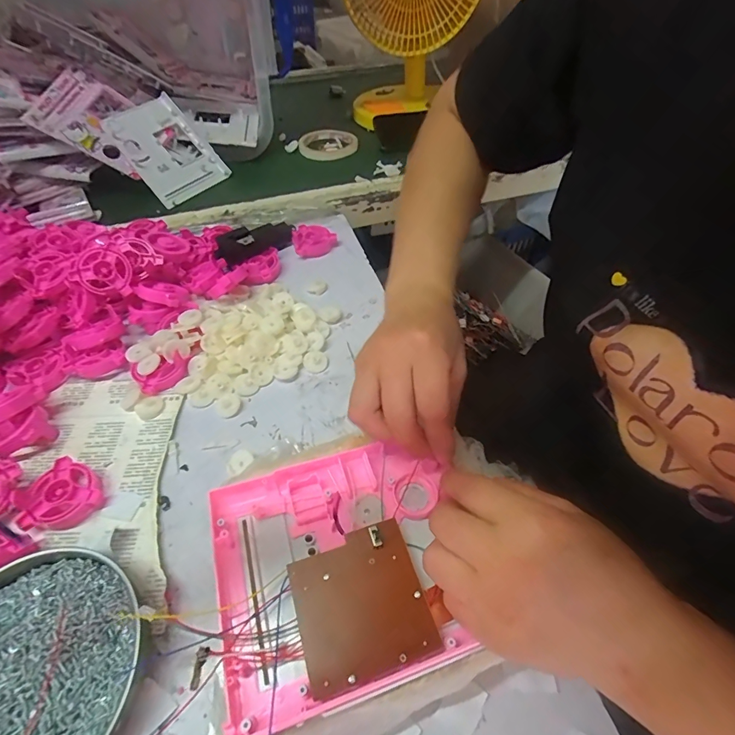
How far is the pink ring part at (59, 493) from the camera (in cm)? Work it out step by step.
Opposite edges: (14, 495), (106, 495)
Real size ≈ 6.9 cm
Apparent size = 106 - 14 = 92 px
Focal length ≈ 410 px
Depth = focal length × real size / apparent size = 410 × 6.9 / 92 = 30.8 cm
